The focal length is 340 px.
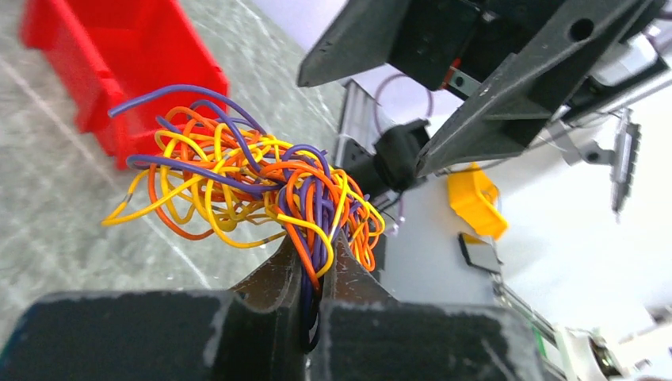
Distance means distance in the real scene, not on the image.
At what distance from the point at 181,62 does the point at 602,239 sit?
1.292m

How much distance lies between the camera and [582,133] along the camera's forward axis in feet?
2.446

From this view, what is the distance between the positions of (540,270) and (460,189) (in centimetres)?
65.9

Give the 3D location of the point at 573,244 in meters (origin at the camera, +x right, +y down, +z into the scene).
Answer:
(0.792, 0.173, 1.126)

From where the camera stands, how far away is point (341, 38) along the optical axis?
0.165 m

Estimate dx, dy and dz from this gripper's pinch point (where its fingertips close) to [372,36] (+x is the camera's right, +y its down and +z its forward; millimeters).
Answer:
(26, -102, 34)

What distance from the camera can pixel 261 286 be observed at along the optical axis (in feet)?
0.271

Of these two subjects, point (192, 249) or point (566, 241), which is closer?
point (192, 249)

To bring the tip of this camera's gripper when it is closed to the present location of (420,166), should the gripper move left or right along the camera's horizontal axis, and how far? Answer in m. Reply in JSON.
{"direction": "right", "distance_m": 0.042}

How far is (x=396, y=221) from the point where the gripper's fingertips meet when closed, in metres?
0.465

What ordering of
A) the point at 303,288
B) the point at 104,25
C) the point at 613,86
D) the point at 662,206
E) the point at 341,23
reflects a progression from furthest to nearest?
the point at 662,206 > the point at 613,86 > the point at 104,25 > the point at 341,23 > the point at 303,288

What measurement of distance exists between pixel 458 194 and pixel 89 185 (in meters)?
0.722

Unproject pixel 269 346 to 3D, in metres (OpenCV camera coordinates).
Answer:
(-0.010, 0.022, 0.050)

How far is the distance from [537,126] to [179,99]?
0.340 meters

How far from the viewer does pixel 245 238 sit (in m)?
0.379

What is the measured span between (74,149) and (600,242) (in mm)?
1371

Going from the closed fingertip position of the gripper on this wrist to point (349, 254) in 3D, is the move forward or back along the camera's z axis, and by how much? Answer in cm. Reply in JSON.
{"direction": "back", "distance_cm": 4.2}

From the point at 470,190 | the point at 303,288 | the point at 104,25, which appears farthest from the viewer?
the point at 470,190

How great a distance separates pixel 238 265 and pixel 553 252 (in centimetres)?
117.0

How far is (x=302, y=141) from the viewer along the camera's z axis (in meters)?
0.543

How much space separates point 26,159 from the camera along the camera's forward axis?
0.876 feet

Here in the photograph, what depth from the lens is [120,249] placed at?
0.286 meters

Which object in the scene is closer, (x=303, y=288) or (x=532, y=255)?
(x=303, y=288)

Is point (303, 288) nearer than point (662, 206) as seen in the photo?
Yes

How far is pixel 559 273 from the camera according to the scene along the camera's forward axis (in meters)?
1.200

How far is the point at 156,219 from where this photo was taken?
1.042ft

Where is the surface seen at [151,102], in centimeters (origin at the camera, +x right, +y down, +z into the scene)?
(-19.9, -9.7, 36.8)
